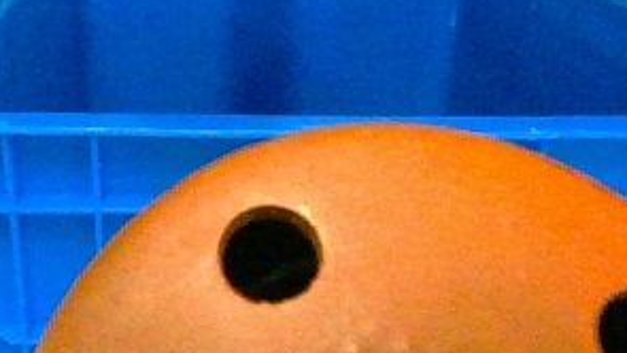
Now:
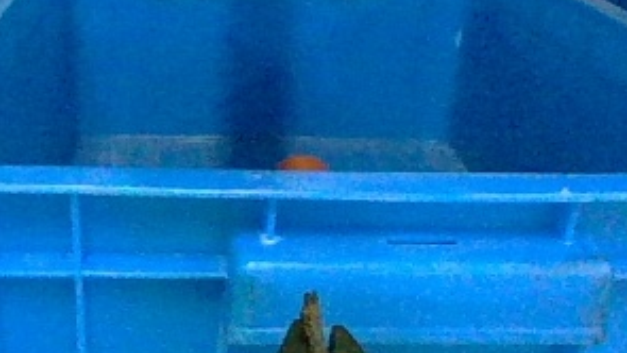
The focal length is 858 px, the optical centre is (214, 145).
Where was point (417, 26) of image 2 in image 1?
[413, 9]
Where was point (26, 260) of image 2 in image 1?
[50, 198]
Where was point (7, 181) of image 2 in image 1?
[33, 125]
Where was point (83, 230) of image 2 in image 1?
[102, 170]
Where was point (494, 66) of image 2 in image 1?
[486, 45]
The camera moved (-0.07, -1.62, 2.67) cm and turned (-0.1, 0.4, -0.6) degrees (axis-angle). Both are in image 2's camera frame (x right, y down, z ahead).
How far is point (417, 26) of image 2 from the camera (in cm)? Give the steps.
In image 1: (413, 9)
Lens distortion: small
Without the rotation = (413, 9) rotated by (0.1, -0.4, 0.6) degrees = (408, 10)
Parallax in y = 10 - 26 = -16 px
Pixels from centre = 10 - 145 = -135 px
Depth = (focal length * move down - pixels from centre * move ahead) / parallax = (858 * (-1.62) - (-135) * 2.67) / (-16) = (-1389.96 - (-360.45)) / (-16) = -1029.51 / (-16) = 64.3 cm
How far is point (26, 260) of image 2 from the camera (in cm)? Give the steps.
In image 1: (50, 198)
Lens distortion: small
Without the rotation = (50, 198) rotated by (0.1, -0.4, 0.6) degrees = (43, 195)
Parallax in y = 195 - 260 = -65 px
Pixels from centre = 195 - 145 = 50 px
Depth = (focal length * move down - pixels from centre * move ahead) / parallax = (858 * (-1.62) - 50 * 2.67) / (-65) = (-1389.96 - 133.5) / (-65) = -1523.46 / (-65) = 23.4 cm
